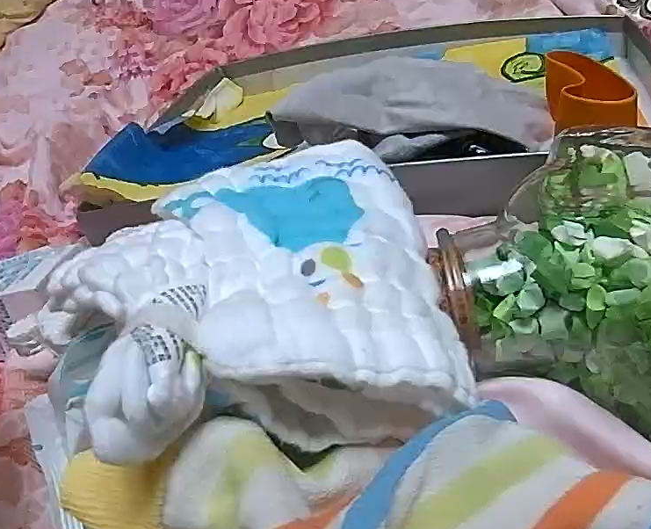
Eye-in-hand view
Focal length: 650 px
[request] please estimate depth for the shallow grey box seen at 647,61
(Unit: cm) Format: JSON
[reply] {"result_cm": 39.3}
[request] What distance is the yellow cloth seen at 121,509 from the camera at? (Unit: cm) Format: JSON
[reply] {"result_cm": 15.1}
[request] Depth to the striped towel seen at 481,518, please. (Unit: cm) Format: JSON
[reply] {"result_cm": 12.4}
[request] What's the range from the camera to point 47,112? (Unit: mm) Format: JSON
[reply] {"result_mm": 640}
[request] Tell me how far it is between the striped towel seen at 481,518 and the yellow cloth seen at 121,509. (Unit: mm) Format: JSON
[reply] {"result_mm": 89}
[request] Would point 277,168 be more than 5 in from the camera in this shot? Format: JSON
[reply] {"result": true}
